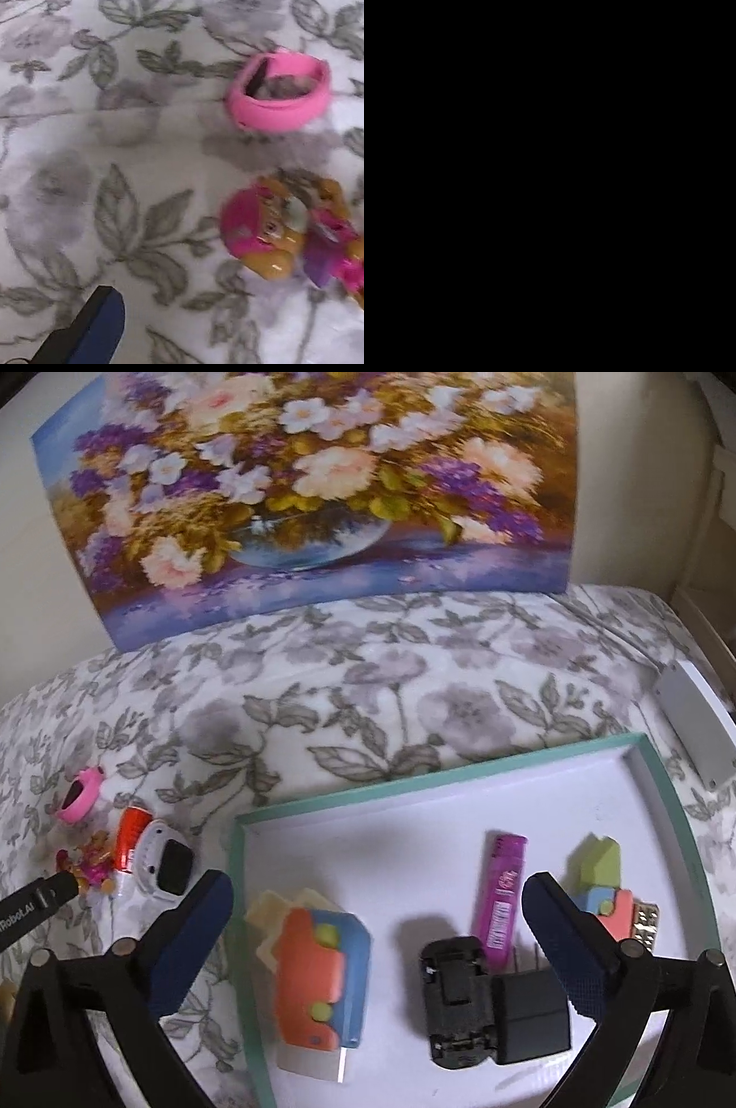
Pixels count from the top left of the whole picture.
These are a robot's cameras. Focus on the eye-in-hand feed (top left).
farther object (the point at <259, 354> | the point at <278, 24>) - The point at <278, 24>.
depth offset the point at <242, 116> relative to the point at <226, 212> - 26 mm.
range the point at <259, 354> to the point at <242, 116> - 117 mm.
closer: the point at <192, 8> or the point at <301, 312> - The point at <301, 312>.
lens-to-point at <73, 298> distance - 190 mm.
